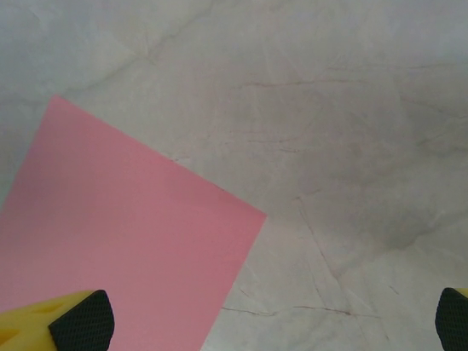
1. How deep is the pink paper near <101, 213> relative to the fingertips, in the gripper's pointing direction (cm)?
About 11.3 cm.
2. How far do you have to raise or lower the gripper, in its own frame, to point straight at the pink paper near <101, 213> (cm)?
4.0 cm down.
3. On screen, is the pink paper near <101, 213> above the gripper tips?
Yes.
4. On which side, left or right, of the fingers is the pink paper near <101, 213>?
Left.
